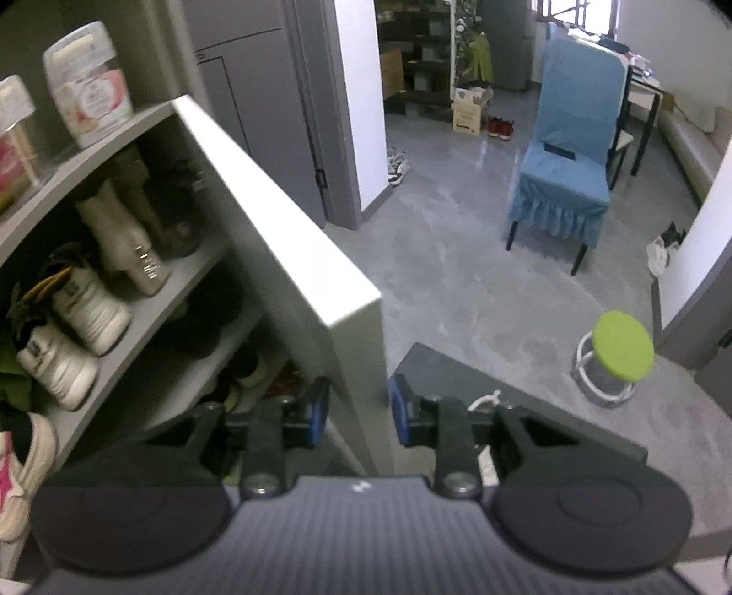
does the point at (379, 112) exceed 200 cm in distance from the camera No
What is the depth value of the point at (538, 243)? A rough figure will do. 139 cm
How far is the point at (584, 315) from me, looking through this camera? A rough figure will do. 114 cm
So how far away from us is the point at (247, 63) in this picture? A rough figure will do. 100 cm
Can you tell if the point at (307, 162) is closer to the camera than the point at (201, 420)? No
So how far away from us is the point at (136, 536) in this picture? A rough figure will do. 4 cm
